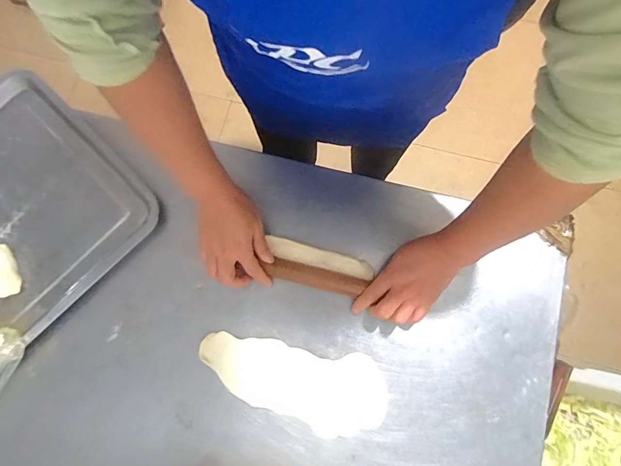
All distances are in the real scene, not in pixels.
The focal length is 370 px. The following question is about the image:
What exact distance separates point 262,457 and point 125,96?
452mm

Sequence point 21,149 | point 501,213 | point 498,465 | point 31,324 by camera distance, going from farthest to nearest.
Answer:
point 21,149, point 31,324, point 498,465, point 501,213

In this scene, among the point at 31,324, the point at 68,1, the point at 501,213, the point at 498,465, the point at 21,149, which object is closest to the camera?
the point at 68,1

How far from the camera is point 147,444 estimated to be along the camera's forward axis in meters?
0.477

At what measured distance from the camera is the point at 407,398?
48.6 cm

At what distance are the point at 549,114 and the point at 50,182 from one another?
626 millimetres

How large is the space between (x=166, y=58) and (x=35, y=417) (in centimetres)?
47.1

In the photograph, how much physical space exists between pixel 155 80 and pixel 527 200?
0.379 meters

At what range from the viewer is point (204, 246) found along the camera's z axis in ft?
1.591

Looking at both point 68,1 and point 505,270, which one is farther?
point 505,270

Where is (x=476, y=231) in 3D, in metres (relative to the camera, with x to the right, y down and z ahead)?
(0.179, -0.001, 0.399)

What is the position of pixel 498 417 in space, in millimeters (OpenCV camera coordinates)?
(243, 240, 473)

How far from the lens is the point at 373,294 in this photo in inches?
18.76

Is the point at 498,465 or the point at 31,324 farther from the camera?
the point at 31,324

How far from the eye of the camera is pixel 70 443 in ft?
1.546

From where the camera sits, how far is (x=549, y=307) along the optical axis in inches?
19.73

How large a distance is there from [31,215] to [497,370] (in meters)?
0.690

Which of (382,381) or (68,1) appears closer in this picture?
(68,1)

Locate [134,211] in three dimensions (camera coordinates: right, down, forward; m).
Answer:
(-0.254, -0.030, 0.542)

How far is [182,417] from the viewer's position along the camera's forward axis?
0.485 meters

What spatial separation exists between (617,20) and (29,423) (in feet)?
2.279

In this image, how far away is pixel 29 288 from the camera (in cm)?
52.6

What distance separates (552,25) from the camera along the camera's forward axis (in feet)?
0.804
